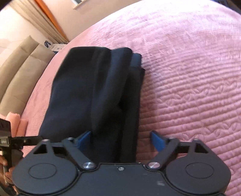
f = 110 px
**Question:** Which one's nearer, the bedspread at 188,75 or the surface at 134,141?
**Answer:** the surface at 134,141

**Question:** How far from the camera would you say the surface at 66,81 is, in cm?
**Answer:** 16.4 cm

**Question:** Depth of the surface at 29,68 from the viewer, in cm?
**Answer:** 100.6 cm

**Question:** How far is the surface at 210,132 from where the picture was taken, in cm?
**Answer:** 11.2 cm

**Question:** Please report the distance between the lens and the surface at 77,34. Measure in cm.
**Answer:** 157.2 cm

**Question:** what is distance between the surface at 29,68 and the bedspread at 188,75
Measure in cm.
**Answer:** 159.8 cm

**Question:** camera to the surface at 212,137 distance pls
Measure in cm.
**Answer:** 10.8 cm

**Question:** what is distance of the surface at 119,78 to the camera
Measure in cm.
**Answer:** 13.4 cm

